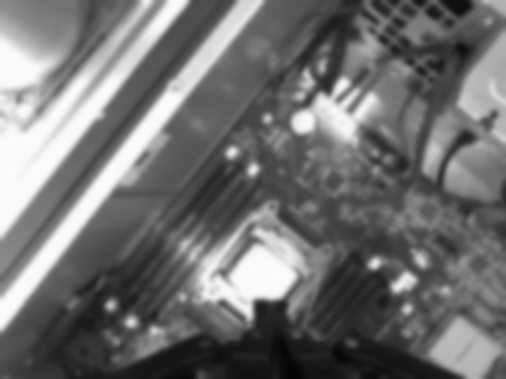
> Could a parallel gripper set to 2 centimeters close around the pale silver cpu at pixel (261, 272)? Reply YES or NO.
NO
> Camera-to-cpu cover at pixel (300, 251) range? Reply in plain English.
Close to 24.8 centimeters.
